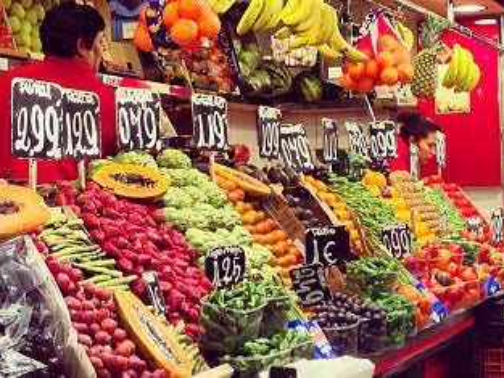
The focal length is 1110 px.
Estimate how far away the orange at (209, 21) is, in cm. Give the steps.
Edge pixels: (209, 5), (209, 39)
True size ≈ 14.0 cm
Apparent size = 39 − 5 = 34 px
Distance from the camera = focal length × true size ÷ apparent size = 1110 × 14.0 ÷ 34 = 457.1 cm
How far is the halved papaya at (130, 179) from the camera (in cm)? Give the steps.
Edge pixels: (91, 179), (170, 182)
True size ≈ 29.0 cm
Apparent size = √((170 − 91)² + (182 − 179)²) = 79 px
Distance from the camera = focal length × true size ÷ apparent size = 1110 × 29.0 ÷ 79 = 407.5 cm
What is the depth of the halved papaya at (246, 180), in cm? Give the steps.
Edge pixels: (214, 170), (271, 191)
True size ≈ 26.3 cm
Apparent size = √((271 − 214)² + (191 − 170)²) = 61 px
Distance from the camera = focal length × true size ÷ apparent size = 1110 × 26.3 ÷ 61 = 478.6 cm
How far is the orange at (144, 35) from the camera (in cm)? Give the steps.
Edge pixels: (137, 22), (147, 51)
True size ≈ 14.3 cm
Apparent size = √((147 − 137)² + (51 − 22)²) = 31 px
Distance from the camera = focal length × true size ÷ apparent size = 1110 × 14.3 ÷ 31 = 512.0 cm
